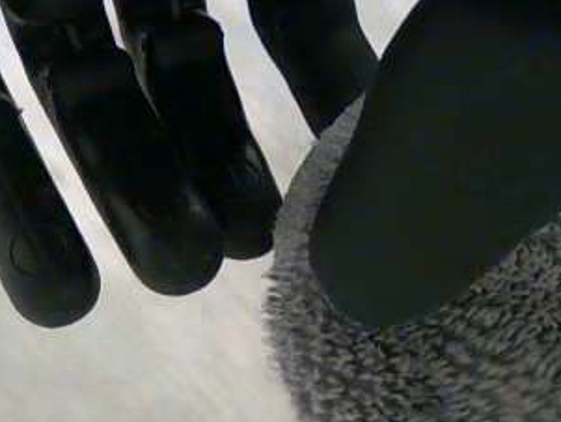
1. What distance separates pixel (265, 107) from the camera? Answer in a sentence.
The range from the camera to pixel (265, 107) is 27.8 inches.
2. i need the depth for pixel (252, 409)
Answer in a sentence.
Seen from the camera, pixel (252, 409) lies at a depth of 21.9 inches.
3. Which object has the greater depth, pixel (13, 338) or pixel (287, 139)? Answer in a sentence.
Of pixel (13, 338) and pixel (287, 139), the one sitting further away is pixel (287, 139).
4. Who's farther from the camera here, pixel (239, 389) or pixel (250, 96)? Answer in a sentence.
Ranking pixel (239, 389) and pixel (250, 96) by depth, the farther comes out as pixel (250, 96).
